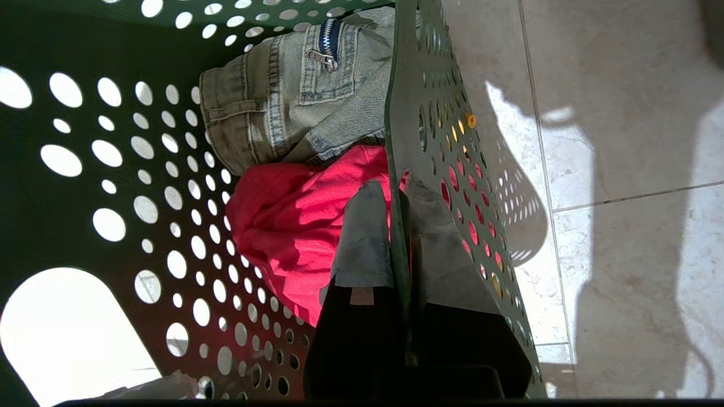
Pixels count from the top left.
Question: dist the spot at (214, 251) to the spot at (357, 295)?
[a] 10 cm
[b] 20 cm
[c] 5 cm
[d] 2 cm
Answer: b

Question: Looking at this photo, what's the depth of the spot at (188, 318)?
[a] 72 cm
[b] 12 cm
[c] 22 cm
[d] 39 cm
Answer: c

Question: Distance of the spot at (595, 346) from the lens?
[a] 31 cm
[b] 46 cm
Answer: b

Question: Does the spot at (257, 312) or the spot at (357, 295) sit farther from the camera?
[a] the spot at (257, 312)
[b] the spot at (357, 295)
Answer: a

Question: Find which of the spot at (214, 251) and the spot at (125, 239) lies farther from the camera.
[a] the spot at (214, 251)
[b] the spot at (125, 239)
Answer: a

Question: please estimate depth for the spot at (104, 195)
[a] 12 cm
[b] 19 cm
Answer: b

